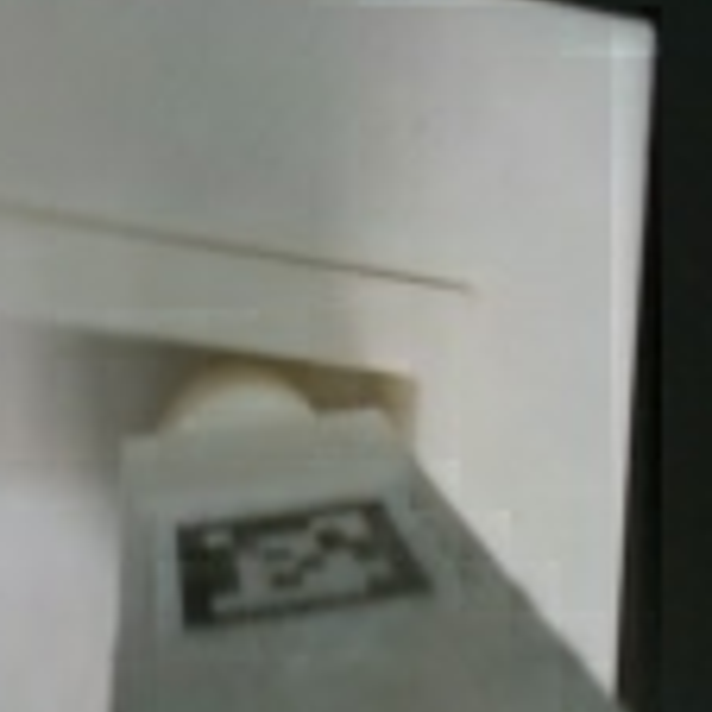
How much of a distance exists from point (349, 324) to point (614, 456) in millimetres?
34

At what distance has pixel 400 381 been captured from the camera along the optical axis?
12.0cm

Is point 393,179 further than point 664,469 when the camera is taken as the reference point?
No

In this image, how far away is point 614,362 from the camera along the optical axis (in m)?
0.12

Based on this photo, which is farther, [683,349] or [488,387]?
[683,349]

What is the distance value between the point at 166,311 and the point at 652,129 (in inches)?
3.05

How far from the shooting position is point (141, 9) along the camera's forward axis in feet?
0.37

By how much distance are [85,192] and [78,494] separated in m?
0.03

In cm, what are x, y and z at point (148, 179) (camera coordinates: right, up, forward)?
(-2.4, 1.2, 11.4)

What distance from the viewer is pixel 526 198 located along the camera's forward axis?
0.12 metres

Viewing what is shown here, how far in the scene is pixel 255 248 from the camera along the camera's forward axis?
0.383 feet

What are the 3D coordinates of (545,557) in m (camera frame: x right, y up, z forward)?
(0.023, -0.014, 0.123)

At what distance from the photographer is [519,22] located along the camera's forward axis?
0.396 ft

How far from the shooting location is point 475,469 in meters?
0.12

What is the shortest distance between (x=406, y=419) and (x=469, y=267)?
0.041ft

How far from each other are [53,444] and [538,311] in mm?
67

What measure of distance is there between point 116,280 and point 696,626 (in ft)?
0.31

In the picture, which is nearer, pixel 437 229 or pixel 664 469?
pixel 437 229

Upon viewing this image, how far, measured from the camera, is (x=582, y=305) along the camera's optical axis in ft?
0.40

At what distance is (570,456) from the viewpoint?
0.12 metres

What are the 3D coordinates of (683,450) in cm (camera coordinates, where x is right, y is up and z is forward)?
(4.9, -0.8, 15.6)
